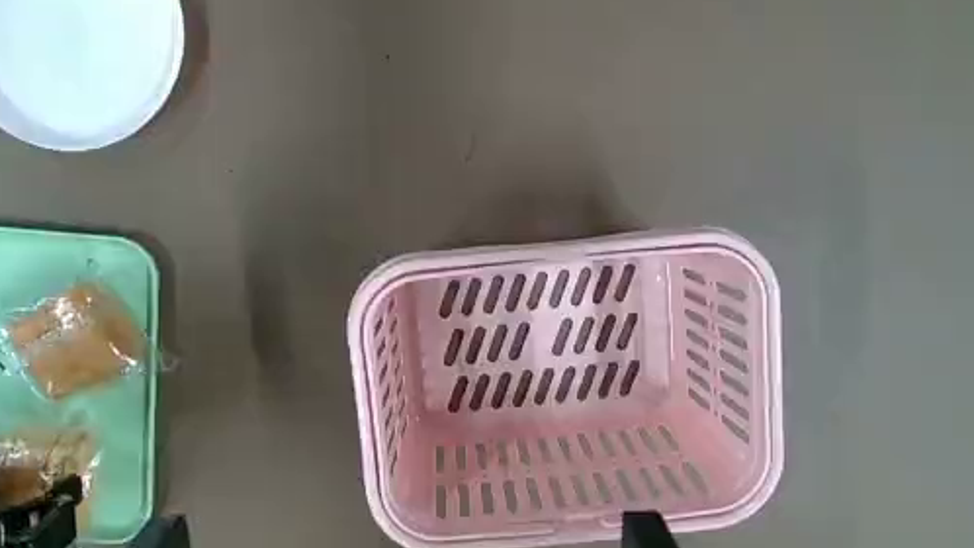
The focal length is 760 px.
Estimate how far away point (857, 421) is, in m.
0.650
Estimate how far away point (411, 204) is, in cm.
61.9
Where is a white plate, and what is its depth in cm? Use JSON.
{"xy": [63, 10], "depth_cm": 58.9}
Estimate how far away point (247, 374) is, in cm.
63.7
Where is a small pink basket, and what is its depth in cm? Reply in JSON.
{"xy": [550, 388], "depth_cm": 64.3}
